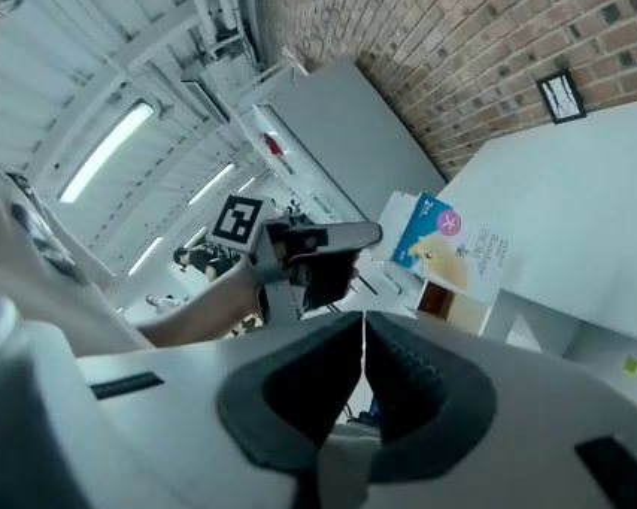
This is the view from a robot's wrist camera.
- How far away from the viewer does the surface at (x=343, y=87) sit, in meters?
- The camera is 0.911 m from the surface at (x=343, y=87).
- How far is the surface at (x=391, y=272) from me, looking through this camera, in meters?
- About 1.540 m.
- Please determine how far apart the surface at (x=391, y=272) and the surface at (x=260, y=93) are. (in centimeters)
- About 164.6 cm, straight-line.
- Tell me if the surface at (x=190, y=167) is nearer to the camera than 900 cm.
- Yes.
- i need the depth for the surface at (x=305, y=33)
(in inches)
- Its depth is about 41.3 in.
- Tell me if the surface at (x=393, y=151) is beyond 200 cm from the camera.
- No.
